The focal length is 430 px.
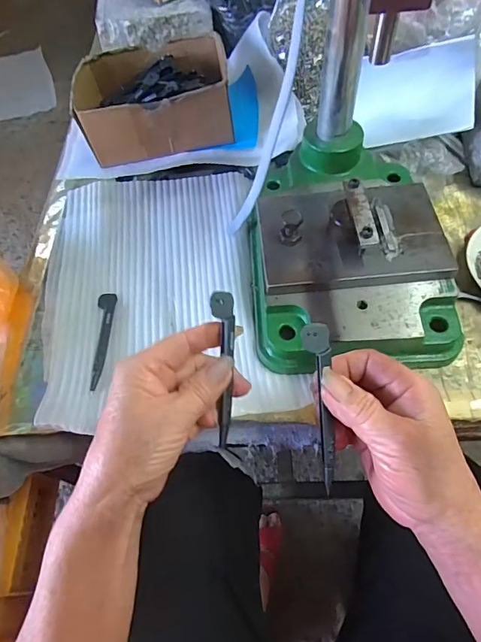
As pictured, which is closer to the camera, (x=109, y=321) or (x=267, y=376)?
(x=267, y=376)

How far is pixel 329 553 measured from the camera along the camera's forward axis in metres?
0.783

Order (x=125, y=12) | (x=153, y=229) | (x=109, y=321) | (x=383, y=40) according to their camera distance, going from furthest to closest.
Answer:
(x=125, y=12) > (x=153, y=229) > (x=109, y=321) > (x=383, y=40)

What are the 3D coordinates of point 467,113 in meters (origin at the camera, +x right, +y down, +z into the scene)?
(0.221, -0.201, 0.421)

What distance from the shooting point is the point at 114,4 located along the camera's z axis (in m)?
0.514

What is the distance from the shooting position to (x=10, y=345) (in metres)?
0.397

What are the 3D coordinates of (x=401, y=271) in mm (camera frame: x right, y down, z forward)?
(127, -39, 343)

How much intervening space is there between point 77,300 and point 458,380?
334 millimetres

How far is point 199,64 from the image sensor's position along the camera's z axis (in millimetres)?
507

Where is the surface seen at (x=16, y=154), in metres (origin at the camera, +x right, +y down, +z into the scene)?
(-0.640, -0.477, 1.243)

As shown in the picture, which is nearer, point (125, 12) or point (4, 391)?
point (4, 391)

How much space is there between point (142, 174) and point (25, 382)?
251 mm

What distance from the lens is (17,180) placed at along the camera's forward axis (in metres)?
1.213

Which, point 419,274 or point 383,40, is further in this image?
point 419,274

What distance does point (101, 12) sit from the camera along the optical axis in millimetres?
515

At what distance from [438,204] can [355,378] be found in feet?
0.873

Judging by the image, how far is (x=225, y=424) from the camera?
276mm

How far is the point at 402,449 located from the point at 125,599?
178 mm

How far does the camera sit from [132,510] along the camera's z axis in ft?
0.805

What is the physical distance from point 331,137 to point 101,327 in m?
0.277

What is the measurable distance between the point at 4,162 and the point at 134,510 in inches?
51.08

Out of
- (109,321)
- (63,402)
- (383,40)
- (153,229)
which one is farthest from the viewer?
(153,229)

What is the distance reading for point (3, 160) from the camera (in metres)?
1.244
